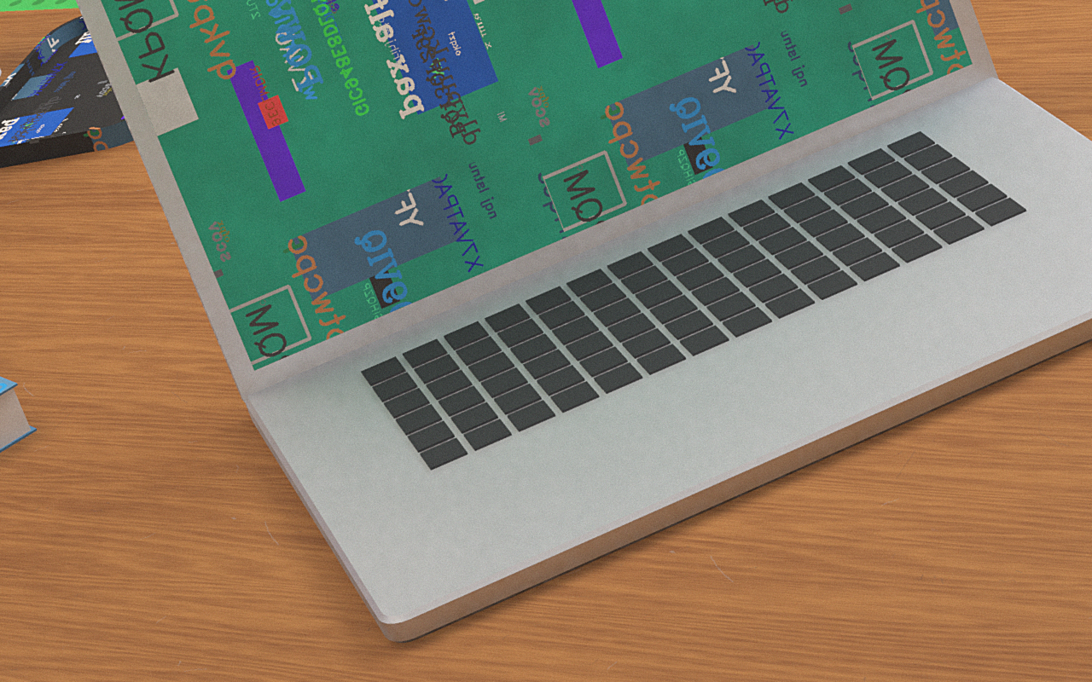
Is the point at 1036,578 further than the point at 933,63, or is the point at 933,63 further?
the point at 933,63

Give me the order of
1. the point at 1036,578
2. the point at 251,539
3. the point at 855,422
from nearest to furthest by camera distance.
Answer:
the point at 1036,578 < the point at 855,422 < the point at 251,539

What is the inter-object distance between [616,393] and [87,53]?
68.7 cm

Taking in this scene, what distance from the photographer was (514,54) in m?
1.536

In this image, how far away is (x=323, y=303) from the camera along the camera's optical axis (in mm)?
1532

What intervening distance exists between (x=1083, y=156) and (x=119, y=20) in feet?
1.320

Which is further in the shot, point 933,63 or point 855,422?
point 933,63

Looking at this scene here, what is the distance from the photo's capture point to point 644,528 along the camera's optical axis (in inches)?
52.59

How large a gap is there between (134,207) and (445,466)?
0.435 meters

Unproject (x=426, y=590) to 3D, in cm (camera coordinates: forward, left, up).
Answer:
(133.1, 4.4, -9.2)

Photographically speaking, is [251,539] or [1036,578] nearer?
[1036,578]

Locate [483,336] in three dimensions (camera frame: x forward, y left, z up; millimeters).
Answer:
(1509, 26, 2)

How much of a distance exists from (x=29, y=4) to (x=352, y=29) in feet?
10.707

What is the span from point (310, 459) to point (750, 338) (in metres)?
0.185

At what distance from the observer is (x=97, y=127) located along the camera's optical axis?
188.3cm

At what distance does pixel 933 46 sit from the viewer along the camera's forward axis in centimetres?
157.6

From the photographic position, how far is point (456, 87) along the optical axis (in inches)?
60.35

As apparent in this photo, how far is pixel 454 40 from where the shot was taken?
1530 millimetres

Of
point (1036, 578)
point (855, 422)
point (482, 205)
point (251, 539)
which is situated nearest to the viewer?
point (1036, 578)

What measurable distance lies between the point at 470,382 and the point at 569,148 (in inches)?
5.13

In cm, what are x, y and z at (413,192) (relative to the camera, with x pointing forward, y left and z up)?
(153.5, 5.6, 6.3)

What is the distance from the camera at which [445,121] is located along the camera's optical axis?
5.032 ft

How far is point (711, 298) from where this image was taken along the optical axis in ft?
4.828
